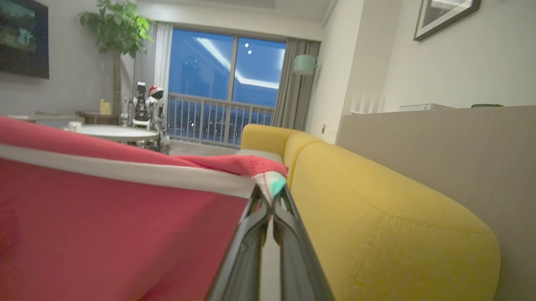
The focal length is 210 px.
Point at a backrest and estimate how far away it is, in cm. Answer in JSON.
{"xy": [377, 218], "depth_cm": 38.9}
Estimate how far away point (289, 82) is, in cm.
338.7
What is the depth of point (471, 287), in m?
0.349
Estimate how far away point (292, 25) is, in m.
3.189
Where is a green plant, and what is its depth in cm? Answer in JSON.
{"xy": [114, 27], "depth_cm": 248.9}
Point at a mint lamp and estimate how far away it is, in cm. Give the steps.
Pixel: (304, 64)
Opposite edges: (293, 65), (316, 65)
Size in pixels = 316 - 293 = 23 px
True size ~ 30.9 cm
Distance from the camera = focal length * true size / size in pixels = 210 * 30.9 / 23 = 282.1 cm
